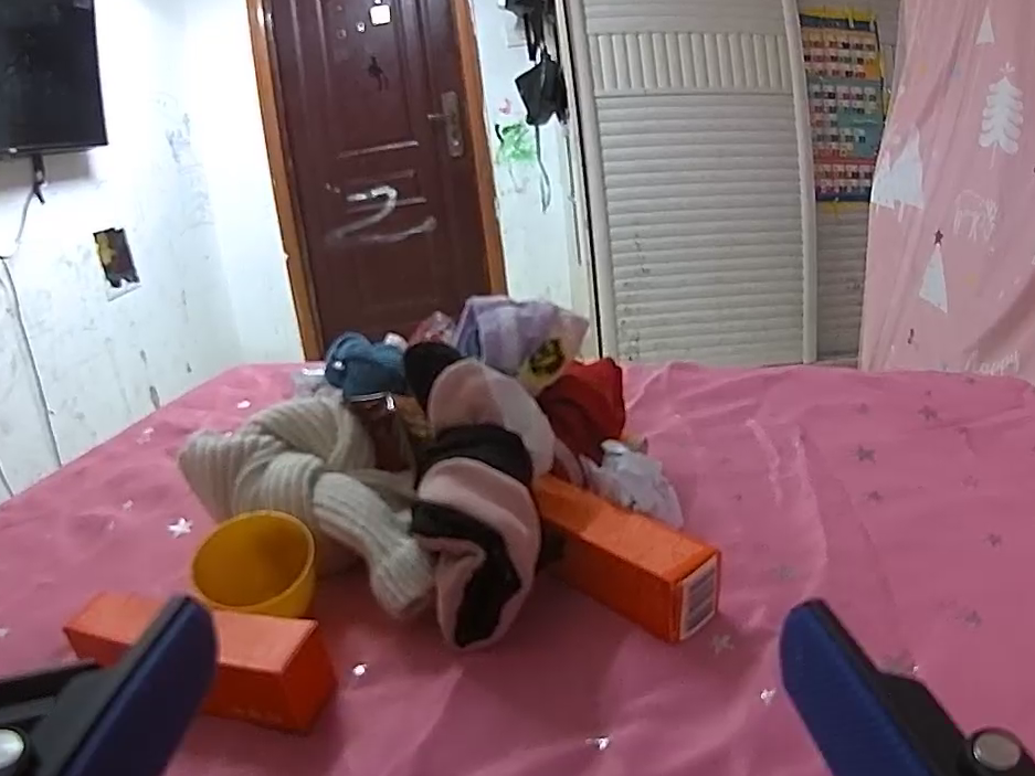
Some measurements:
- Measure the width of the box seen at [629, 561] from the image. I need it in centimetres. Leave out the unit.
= 3.1
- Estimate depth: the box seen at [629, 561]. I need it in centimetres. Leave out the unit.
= 19.6
